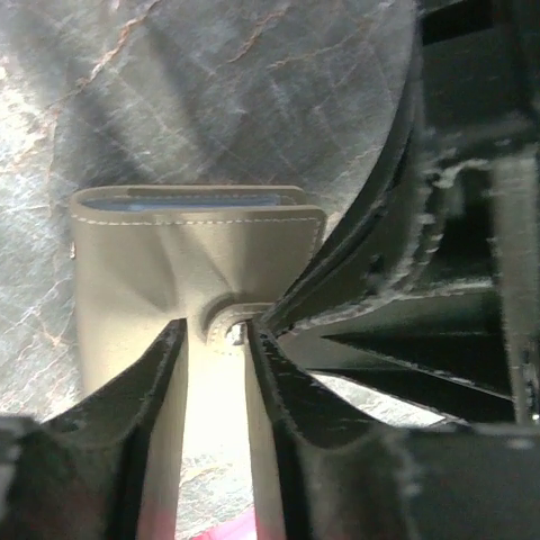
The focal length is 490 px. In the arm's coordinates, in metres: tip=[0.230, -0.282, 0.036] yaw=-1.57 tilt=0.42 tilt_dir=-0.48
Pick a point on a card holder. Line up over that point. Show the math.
Card holder: pixel (192, 252)
Spot straight below the gripper: (209, 312)
Offset right in the image ≈ -0.005 m
Offset up in the image ≈ 0.023 m
Image right, in the arm's axes = (cos(yaw), sin(yaw)) = (cos(-1.57), sin(-1.57)) = (0.001, -1.000)
Image up, in the arm's axes = (-sin(yaw), cos(yaw)) = (1.000, 0.001)
Move = offset right × image right + offset up × image up = -0.005 × (0.001, -1.000) + 0.023 × (1.000, 0.001) = (0.023, 0.005) m
Target = tip + move = (0.230, -0.282) + (0.023, 0.005) = (0.253, -0.277) m
Distance to move = √(0.023² + 0.005²) = 0.024 m
Lined up before the move (within 0.02 m)? 0.024 ≥ 0.02, so no
